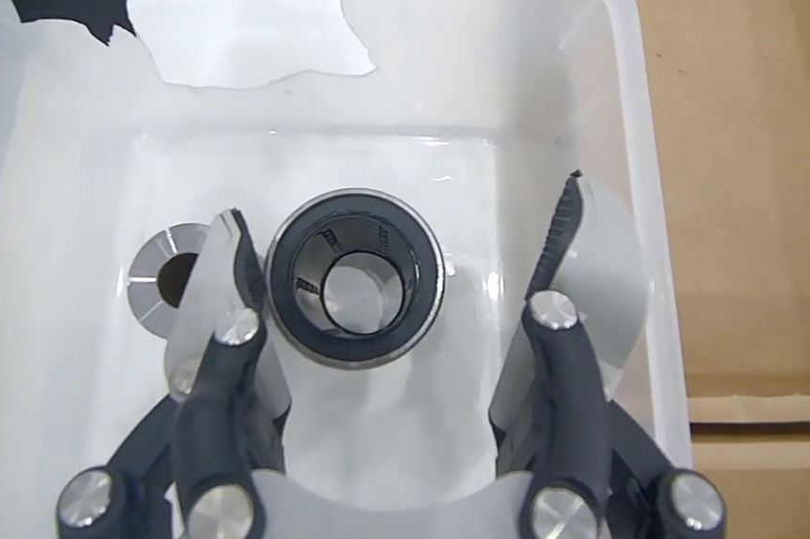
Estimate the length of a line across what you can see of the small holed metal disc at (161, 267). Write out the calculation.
Actual span ≈ 3.3 cm
Edge pixels: (141, 324), (177, 225)
Apparent span = √((177 - 141)² + (324 - 225)²) = 105 px
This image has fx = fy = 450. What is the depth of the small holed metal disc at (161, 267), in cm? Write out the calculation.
Distance = focal length × actual span / apparent span = 450 × 3.3 / 105 = 14.1 cm
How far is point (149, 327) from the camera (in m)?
0.141
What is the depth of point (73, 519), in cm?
6.6
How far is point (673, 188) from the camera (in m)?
0.212
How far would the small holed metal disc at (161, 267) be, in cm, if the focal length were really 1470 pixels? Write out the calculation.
Distance = focal length × actual span / apparent span = 1470 × 3.3 / 105 = 46.2 cm
